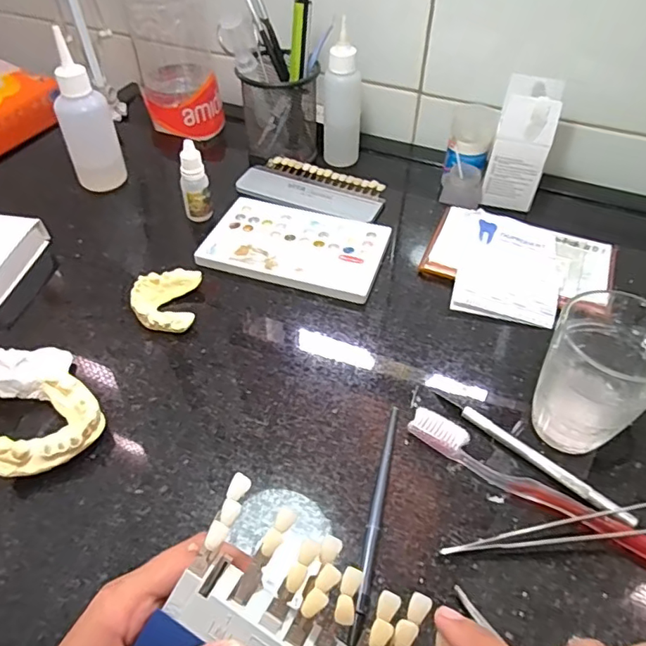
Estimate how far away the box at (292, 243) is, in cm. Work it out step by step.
Edge pixels: (212, 228), (379, 267)
Actual size across the view ~ 15.4 cm
Size in the image = sqrt((379 - 212)**2 + (267 - 228)**2) = 171 px
Focal length ~ 530 px
Distance from the camera = focal length * actual size / size in the image = 530 * 15.4 / 171 = 47.7 cm
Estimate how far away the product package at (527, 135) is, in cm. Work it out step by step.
Edge pixels: (540, 77), (505, 209)
Actual size across the view ~ 13.8 cm
Size in the image = sqrt((540 - 505)**2 + (209 - 77)**2) = 137 px
Distance from the camera = focal length * actual size / size in the image = 530 * 13.8 / 137 = 53.4 cm
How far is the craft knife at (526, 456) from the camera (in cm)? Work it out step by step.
Edge pixels: (432, 390), (636, 525)
Actual size across the view ~ 15.6 cm
Size in the image = sqrt((636 - 432)**2 + (525 - 390)**2) = 245 px
Distance from the camera = focal length * actual size / size in the image = 530 * 15.6 / 245 = 33.7 cm
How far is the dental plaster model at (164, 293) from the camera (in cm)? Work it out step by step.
Edge pixels: (133, 284), (200, 284)
Actual size across the view ~ 5.4 cm
Size in the image = 200 - 133 = 67 px
Distance from the camera = focal length * actual size / size in the image = 530 * 5.4 / 67 = 42.7 cm
